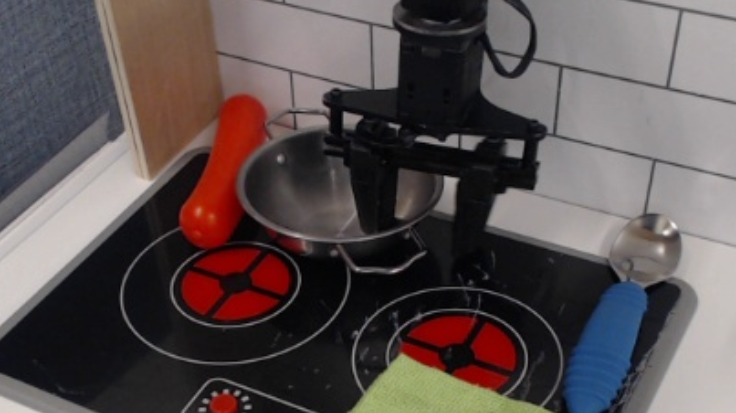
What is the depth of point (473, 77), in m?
0.498
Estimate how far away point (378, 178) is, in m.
0.509
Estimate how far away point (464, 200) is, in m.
0.502
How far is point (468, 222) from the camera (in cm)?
51.0
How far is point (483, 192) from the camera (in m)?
0.497
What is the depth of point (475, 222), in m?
0.508
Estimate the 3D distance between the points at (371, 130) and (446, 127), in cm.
3.8
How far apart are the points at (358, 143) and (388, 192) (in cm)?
3.8
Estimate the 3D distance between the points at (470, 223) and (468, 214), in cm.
0.5
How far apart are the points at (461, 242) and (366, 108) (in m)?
0.075
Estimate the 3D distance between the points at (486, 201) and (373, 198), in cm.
5.4
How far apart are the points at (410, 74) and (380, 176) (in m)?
0.054
